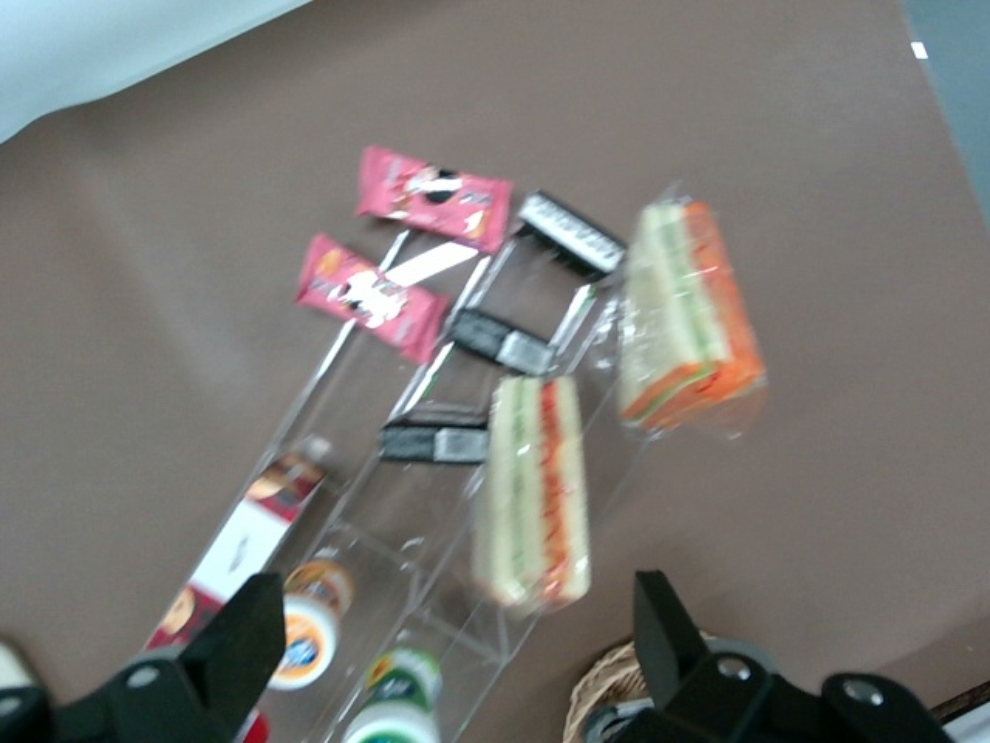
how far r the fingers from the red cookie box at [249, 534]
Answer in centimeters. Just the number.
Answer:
33.8
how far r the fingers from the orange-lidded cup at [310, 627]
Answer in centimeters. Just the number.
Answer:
27.8
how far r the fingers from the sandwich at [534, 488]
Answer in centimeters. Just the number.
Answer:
18.8
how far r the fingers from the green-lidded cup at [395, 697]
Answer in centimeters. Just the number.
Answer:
24.7
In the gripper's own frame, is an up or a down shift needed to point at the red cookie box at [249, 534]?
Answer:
down
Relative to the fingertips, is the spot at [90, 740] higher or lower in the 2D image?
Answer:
lower
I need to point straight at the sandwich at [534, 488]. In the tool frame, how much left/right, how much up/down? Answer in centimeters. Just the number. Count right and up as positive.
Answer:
(2.7, -3.6)
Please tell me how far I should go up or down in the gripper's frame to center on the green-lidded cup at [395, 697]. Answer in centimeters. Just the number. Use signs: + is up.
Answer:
-16.4
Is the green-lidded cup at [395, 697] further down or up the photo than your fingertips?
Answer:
down
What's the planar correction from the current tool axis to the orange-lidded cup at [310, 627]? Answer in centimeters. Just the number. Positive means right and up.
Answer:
(-11.5, -14.0)
